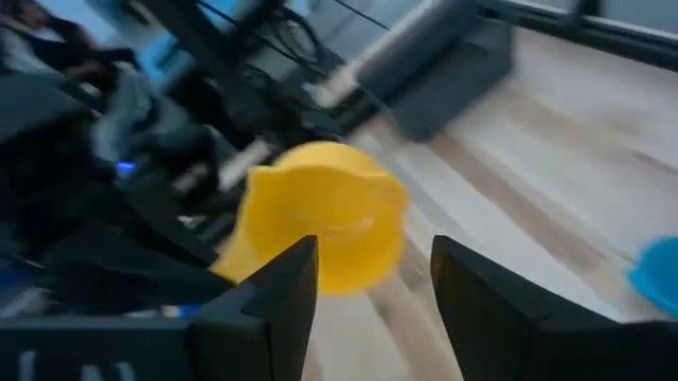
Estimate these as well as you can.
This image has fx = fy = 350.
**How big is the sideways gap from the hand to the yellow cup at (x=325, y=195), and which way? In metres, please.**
Left: 0.02 metres.

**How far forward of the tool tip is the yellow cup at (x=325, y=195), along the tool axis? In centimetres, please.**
4 centimetres.

